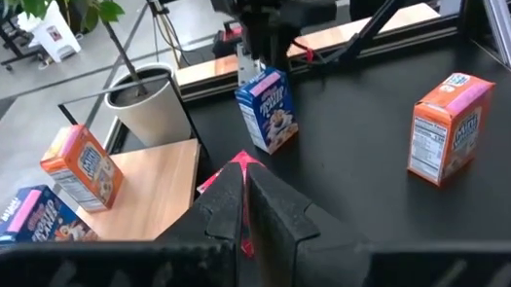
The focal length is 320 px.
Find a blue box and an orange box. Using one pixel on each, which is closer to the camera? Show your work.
Blue box: pixel (263, 96), depth ≈ 46.4 cm
Orange box: pixel (451, 109), depth ≈ 32.7 cm
Comparison: 32.7 < 46.4
Closer: orange box
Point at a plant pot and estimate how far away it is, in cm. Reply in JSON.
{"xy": [155, 118], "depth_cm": 53.7}
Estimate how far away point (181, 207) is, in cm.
44.8
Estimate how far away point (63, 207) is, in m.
0.408
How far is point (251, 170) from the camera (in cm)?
9.8
